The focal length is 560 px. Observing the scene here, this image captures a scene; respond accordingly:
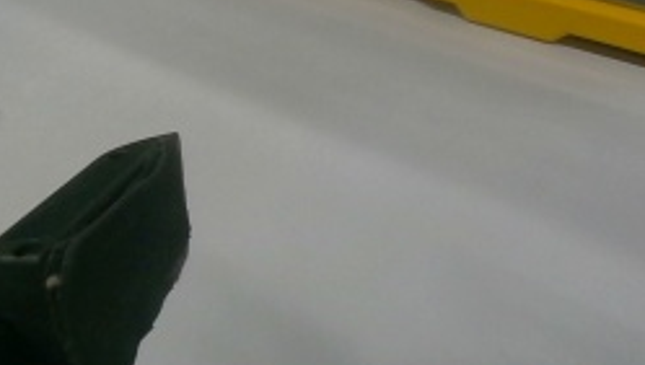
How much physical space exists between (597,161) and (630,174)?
13 millimetres

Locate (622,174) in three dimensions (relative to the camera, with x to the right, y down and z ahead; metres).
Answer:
(0.119, -0.003, 0.215)

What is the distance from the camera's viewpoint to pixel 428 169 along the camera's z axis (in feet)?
0.74

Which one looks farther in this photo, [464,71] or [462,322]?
[464,71]

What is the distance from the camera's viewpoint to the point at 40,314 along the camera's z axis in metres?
0.06

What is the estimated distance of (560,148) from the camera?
22.8cm

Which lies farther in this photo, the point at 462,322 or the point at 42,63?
the point at 42,63

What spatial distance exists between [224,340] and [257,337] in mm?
10

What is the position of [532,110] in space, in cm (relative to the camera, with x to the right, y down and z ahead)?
(9.5, -3.3, 24.7)

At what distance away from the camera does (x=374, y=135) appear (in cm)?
24.3

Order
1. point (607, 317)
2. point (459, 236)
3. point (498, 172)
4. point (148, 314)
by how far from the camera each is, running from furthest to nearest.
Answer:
point (498, 172) > point (459, 236) > point (607, 317) > point (148, 314)

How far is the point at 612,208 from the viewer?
8.01 inches

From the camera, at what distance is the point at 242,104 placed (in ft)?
0.87

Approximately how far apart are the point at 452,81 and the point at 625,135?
8.2cm

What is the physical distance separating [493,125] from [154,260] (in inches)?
7.50

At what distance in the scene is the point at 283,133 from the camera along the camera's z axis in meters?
0.25

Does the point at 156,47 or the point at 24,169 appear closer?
the point at 24,169

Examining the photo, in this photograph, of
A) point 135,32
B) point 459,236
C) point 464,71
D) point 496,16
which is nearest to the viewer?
point 459,236

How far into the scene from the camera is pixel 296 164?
234mm

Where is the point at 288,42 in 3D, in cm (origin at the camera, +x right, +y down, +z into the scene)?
(-1.8, -7.6, 30.3)

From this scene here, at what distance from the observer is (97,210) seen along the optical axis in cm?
7.1

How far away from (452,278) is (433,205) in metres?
0.03

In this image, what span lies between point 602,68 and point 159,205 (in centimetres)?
25.0
